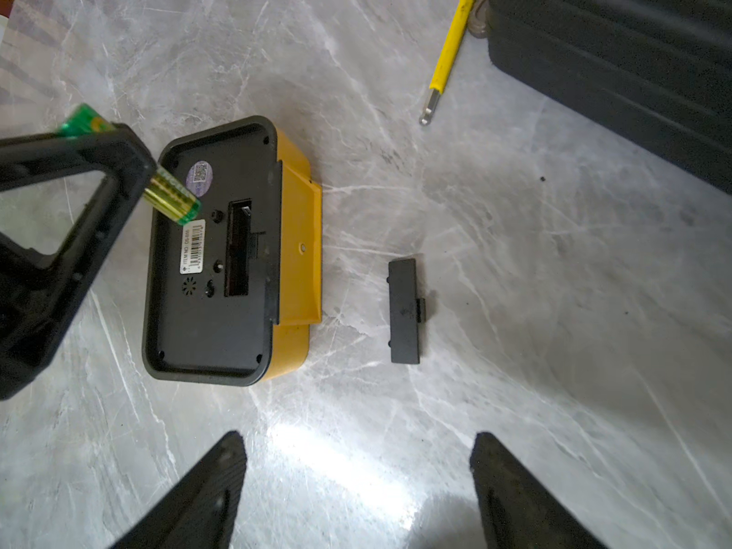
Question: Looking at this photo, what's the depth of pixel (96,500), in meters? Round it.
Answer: 0.25 meters

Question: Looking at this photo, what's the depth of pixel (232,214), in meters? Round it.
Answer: 0.19 meters

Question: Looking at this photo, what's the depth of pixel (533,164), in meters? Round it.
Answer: 0.17 meters

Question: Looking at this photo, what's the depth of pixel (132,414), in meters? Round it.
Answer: 0.24 meters

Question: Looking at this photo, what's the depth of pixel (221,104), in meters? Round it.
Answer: 0.25 meters

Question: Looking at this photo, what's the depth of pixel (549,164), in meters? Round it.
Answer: 0.17 meters

